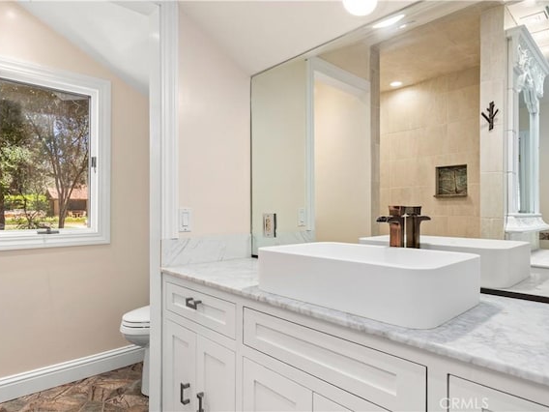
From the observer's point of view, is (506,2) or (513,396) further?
(506,2)

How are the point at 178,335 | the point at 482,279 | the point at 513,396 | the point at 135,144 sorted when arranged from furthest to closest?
the point at 135,144 > the point at 178,335 > the point at 482,279 > the point at 513,396

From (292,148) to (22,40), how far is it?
178cm

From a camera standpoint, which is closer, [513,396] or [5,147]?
[513,396]

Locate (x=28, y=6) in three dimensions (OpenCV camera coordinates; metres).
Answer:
(-1.46, -1.18, 2.10)

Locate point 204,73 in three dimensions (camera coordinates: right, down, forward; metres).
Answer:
(-0.35, -0.66, 1.78)

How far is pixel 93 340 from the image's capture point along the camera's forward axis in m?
2.42

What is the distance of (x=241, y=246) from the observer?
1921 mm

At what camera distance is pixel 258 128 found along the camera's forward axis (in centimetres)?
197

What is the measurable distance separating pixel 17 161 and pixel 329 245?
202 cm

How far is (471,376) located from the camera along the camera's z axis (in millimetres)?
689

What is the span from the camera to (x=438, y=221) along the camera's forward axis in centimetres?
132

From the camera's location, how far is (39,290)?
2.20m

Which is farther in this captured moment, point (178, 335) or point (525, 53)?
point (178, 335)

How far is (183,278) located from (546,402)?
3.97 ft

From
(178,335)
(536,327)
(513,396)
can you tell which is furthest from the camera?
(178,335)

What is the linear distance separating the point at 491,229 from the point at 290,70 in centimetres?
120

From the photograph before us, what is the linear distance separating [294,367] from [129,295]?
6.37 ft

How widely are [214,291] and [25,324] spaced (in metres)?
1.58

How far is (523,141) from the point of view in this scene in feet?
3.88

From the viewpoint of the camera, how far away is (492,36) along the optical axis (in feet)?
4.04

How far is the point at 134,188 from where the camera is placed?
103 inches

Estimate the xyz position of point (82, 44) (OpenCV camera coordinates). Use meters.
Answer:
(-1.23, -1.04, 2.28)
